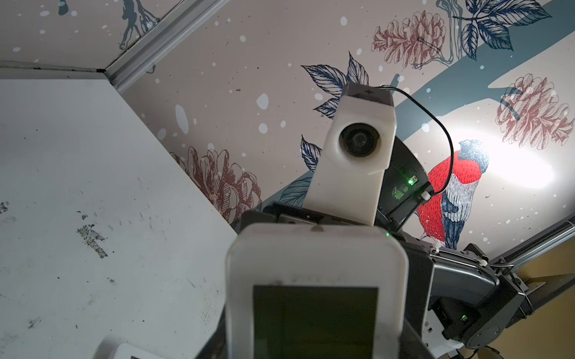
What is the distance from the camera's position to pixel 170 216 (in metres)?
0.504

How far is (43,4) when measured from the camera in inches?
14.90

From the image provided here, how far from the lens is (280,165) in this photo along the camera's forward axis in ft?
2.264

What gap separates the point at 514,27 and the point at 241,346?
2.660 feet

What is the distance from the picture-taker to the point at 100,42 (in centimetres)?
51.9

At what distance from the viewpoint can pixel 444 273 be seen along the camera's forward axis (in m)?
0.305

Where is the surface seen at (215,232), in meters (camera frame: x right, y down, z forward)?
(-0.157, 0.111, 0.598)

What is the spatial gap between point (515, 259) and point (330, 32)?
844 mm

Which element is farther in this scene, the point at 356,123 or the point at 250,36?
the point at 250,36

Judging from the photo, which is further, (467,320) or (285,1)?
(285,1)

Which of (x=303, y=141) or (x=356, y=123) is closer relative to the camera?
(x=356, y=123)

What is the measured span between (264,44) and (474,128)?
0.564m

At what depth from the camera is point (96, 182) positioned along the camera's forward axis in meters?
0.411

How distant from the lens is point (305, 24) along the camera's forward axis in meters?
0.583

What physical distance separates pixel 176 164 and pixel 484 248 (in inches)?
35.98

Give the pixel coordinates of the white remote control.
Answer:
(315, 313)

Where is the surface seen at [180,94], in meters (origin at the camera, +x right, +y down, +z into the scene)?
(-0.254, -0.191, 0.650)

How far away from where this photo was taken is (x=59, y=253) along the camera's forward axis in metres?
0.318
